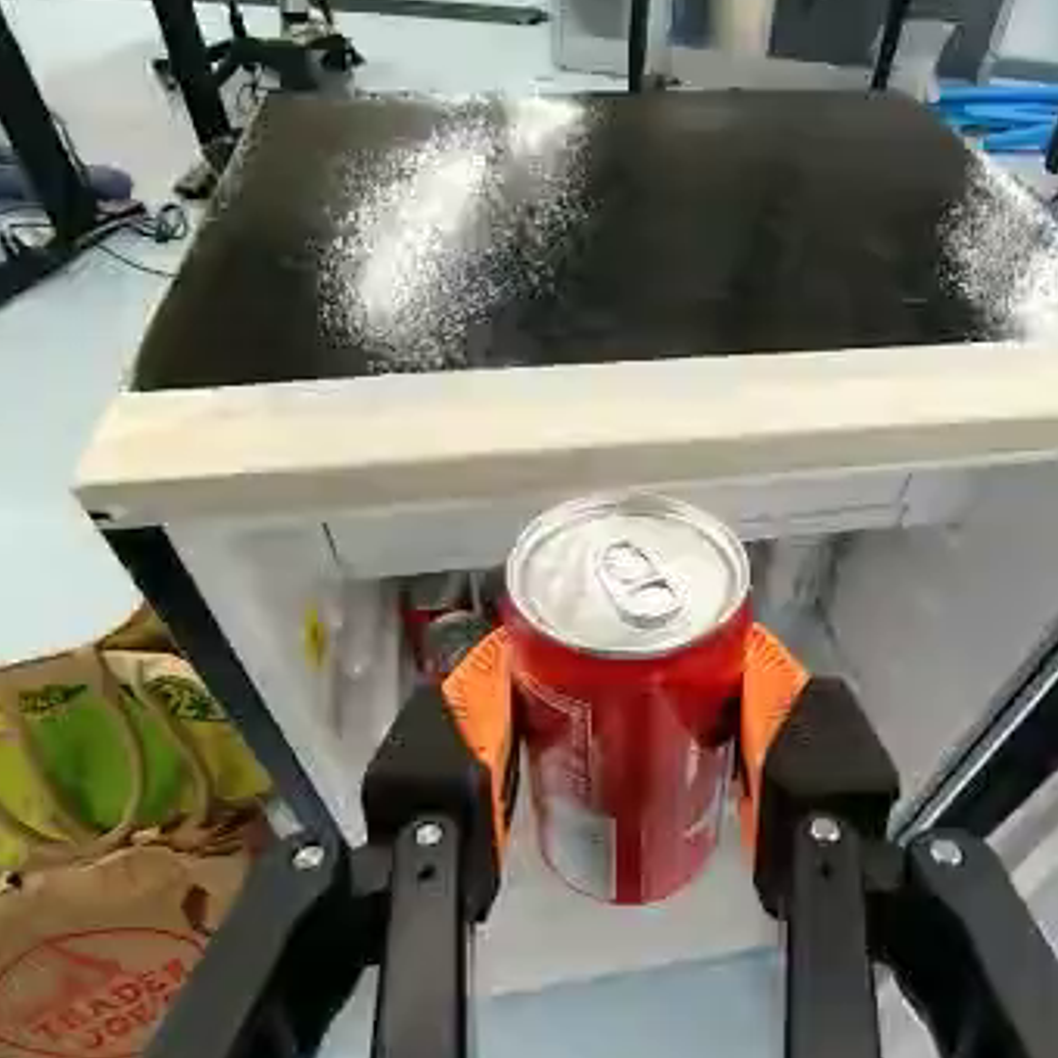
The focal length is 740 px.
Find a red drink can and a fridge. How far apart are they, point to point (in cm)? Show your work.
Red drink can: at (630, 726), depth ~ 15.9 cm
Fridge: at (623, 219), depth ~ 38.8 cm
Offset across the image ~ 20.5 cm
Depth offset = 38.8 - 15.9 = 22.9 cm
Straight-line distance = sqrt(offset across the image**2 + depth offset**2) = sqrt(20.5**2 + 22.9**2) = 30.7 cm
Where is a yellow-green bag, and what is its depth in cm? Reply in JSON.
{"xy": [66, 760], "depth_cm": 83.6}
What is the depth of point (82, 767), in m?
0.845
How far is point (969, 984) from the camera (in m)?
0.105
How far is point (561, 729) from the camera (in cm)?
16.5
